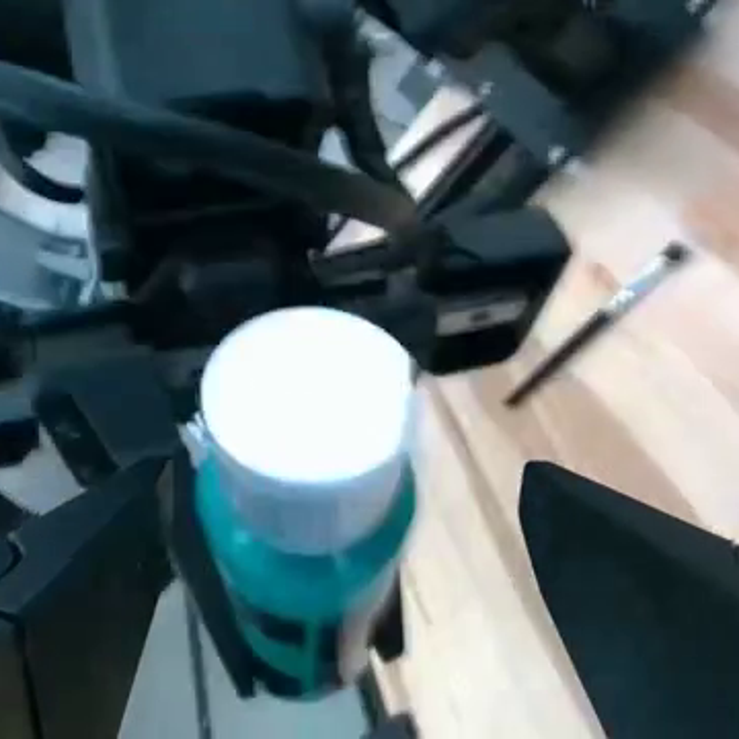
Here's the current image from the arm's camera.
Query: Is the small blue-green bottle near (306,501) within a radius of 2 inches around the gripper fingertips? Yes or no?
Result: Yes
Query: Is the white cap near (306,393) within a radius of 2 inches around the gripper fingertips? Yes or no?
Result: Yes
